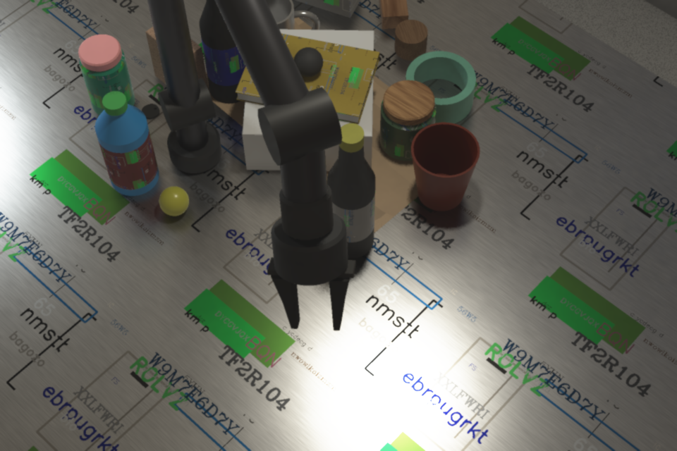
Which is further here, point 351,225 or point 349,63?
point 349,63

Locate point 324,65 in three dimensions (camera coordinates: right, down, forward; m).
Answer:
(-0.020, -0.218, 1.581)

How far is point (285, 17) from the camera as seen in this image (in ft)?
5.627

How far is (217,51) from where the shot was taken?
157.8cm

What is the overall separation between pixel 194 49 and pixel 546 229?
539 millimetres

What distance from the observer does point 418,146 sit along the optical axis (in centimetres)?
153.0

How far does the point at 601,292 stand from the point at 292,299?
0.512 meters

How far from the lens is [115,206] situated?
1577 millimetres

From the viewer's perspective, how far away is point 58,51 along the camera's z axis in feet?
5.674

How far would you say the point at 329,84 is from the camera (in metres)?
1.563

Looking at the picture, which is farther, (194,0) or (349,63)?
(194,0)

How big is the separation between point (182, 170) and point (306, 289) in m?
0.255

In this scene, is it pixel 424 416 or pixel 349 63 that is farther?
pixel 349 63

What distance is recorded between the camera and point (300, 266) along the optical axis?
110.2 cm

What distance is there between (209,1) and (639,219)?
642 mm

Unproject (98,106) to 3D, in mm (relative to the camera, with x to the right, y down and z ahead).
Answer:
(-339, -168, 1637)

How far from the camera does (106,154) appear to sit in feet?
4.986
